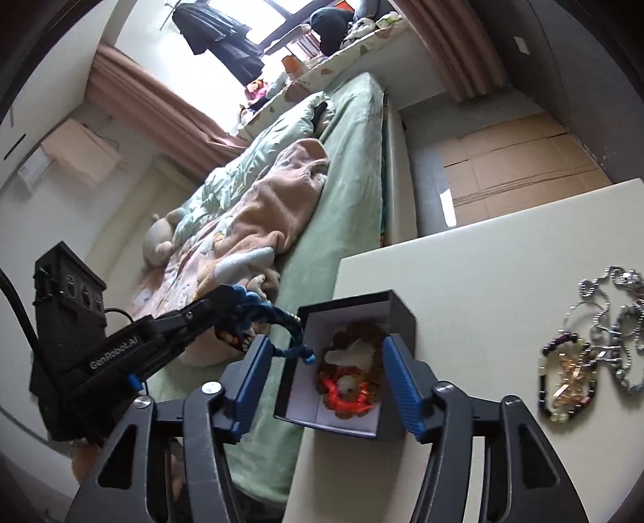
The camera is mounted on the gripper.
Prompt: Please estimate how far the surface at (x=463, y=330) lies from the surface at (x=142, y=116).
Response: 2.489 m.

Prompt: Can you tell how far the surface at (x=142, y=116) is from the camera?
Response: 1.339 m.

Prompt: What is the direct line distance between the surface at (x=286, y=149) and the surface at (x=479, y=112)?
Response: 1.138 m.

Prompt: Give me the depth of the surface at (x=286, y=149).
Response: 0.644 m.

